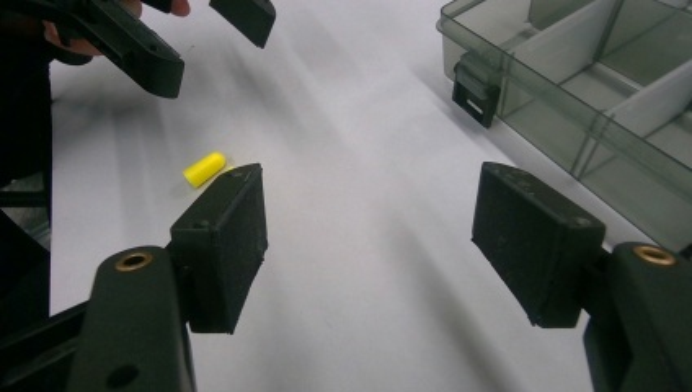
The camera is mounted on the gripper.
<question>Compare the depth of point x=41, y=329 and point x=341, y=347; which is closer to the camera?</question>
<answer>Point x=41, y=329.</answer>
<question>What's the depth to point x=377, y=43?</question>
<answer>Around 244 mm.</answer>
<question>closer to camera: point x=372, y=98 or point x=113, y=309?</question>
<answer>Point x=113, y=309.</answer>
